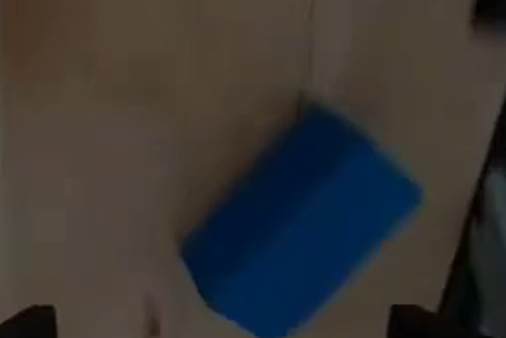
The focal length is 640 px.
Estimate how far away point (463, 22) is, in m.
0.20
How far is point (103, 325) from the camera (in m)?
0.22
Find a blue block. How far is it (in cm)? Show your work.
Location: (301, 222)
Edge pixels: (219, 315), (372, 142)
Size in pixels = sqrt((372 - 219)**2 + (315 - 142)**2) = 231 px
Physical size ~ 6.7 cm
Distance = focal length * physical size / size in pixels = 640 * 6.7 / 231 = 18.6 cm
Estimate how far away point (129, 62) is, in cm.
18.1
